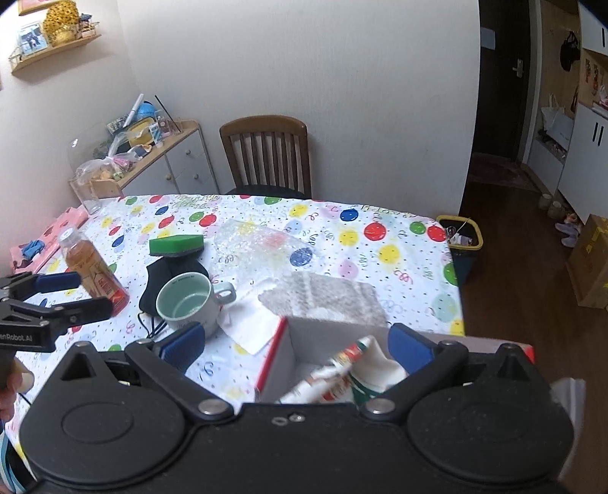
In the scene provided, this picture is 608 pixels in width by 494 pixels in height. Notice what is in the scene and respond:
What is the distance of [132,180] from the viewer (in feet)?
2.863

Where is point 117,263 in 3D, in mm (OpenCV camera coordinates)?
(-419, 11, 558)

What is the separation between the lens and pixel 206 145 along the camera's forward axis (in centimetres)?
130.0

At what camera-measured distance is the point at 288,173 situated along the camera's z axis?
4.124 ft

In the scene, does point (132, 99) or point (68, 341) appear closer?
point (68, 341)

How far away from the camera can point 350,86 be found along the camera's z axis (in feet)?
3.147

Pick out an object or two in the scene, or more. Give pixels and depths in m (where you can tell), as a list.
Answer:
- box (304, 342): 0.311 m
- mug (188, 304)
- table (399, 236): 0.501 m

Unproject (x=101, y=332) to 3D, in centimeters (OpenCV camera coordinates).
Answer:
(-36.5, 13.6, 41.8)

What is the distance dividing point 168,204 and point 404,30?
1.018m

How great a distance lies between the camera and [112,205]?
77.7 centimetres

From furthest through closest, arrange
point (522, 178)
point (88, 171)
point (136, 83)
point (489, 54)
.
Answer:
1. point (522, 178)
2. point (489, 54)
3. point (136, 83)
4. point (88, 171)

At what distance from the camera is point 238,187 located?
1377mm

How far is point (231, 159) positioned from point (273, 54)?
21.72 inches

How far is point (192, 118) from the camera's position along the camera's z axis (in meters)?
1.200

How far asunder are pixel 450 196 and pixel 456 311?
1002 mm

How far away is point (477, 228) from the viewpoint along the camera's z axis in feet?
3.694

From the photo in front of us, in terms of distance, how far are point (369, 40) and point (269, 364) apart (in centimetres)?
110.8

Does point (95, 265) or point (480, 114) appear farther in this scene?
point (480, 114)
